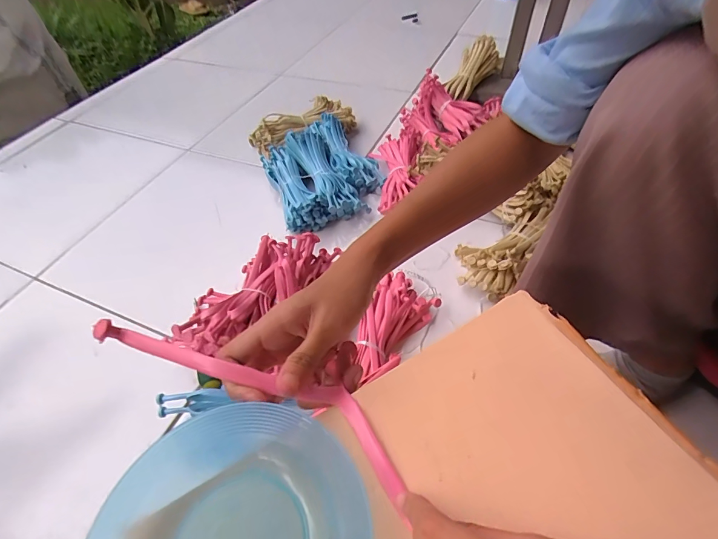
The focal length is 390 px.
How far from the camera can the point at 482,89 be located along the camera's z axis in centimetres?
86.1

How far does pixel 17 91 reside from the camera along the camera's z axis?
1102 millimetres

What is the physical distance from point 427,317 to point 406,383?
0.307 m

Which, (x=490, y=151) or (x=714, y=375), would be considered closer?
(x=490, y=151)

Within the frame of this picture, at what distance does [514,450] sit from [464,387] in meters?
0.042

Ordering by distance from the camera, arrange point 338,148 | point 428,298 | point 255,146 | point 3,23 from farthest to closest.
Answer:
point 3,23
point 255,146
point 338,148
point 428,298

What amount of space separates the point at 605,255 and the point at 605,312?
0.262ft

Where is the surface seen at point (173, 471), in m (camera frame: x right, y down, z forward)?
(-0.099, 0.108, 0.208)

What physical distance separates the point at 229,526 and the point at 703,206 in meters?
0.315

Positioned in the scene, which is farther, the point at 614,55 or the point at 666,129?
the point at 614,55

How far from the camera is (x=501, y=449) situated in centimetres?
21.7

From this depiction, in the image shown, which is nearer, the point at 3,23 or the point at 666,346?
the point at 666,346

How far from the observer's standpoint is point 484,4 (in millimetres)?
1279

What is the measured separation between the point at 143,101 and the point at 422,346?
1131 mm

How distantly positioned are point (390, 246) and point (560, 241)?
0.131 meters

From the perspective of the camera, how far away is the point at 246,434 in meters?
0.219

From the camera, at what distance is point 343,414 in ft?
0.766

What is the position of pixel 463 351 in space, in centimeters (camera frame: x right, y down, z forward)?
(6.8, 5.3, 25.2)

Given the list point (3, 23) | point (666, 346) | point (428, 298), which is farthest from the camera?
point (3, 23)

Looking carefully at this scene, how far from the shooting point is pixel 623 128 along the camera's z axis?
8.98 inches

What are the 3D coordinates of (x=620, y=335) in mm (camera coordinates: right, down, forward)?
(247, 62, 367)

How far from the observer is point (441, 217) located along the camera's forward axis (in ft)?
1.005

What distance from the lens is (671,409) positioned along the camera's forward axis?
0.442m
